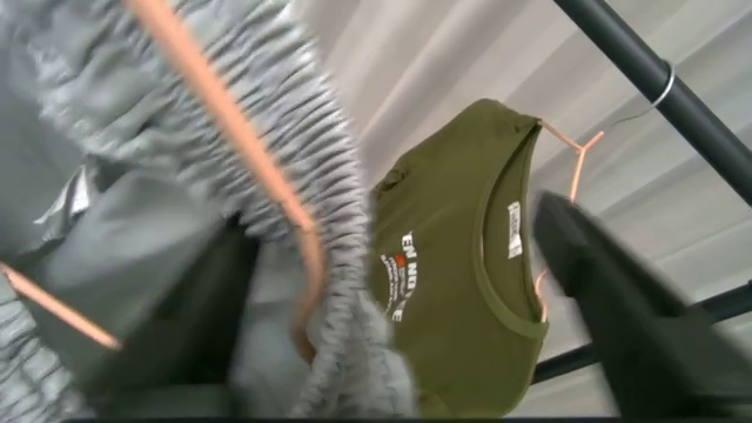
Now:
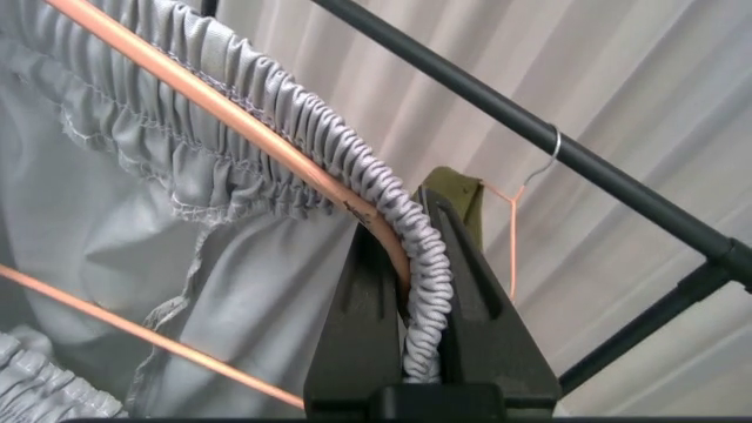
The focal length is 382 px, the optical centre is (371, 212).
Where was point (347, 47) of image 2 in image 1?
out of view
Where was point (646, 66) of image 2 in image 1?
[729, 35]
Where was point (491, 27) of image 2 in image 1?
out of view
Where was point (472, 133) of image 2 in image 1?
[507, 76]
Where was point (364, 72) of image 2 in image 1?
out of view
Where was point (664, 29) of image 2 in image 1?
out of view
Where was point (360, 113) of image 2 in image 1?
[387, 29]
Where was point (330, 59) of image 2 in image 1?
out of view
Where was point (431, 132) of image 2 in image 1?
[462, 66]
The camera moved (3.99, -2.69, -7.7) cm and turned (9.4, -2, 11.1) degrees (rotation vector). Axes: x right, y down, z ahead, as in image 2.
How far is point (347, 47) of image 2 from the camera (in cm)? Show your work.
Match in image 1: out of view, so can't triangulate
Depth by eye ≈ 125.1 cm
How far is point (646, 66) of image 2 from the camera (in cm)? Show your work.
Match in image 1: (729, 35)
Lens distortion: small
Corrected for the turn = (729, 35) rotated by (-9.4, 2, -11.1) degrees = (693, 40)
Shift in x = 693 - 646 = 47 px
Pixels from centre = 693 - 371 = 322 px
Depth = (focal length × move right - pixels from centre × move ahead) / shift = (382 × 3.99 - 322 × (-7.7)) / 47 = (1524.18 - (-2479.4)) / 47 = 4003.58 / 47 = 85.2 cm
